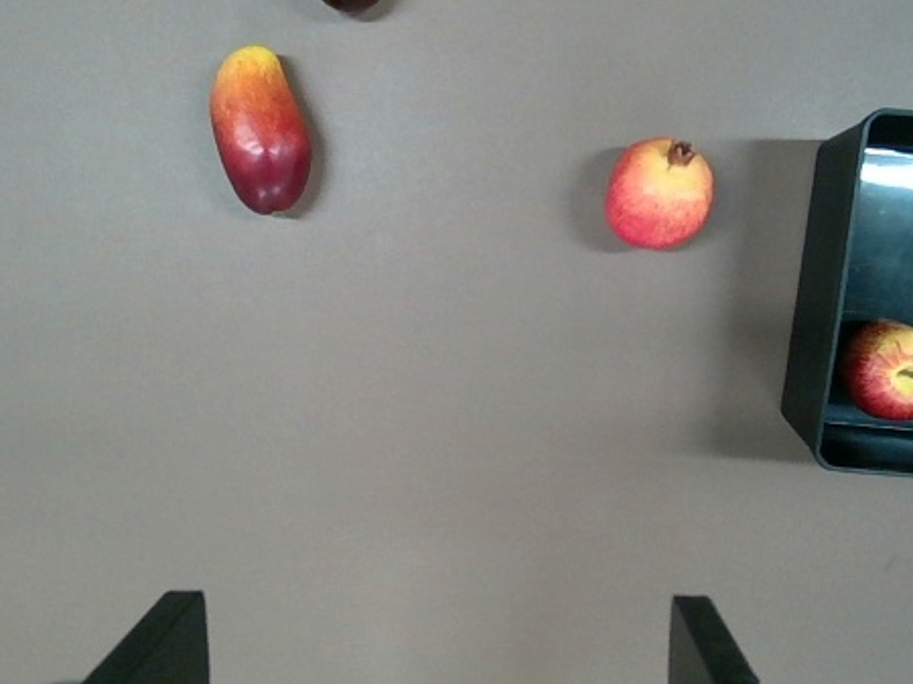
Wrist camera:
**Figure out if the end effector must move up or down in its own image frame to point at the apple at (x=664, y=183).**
up

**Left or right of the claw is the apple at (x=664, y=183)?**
right

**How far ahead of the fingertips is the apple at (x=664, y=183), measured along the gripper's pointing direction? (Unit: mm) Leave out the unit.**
388

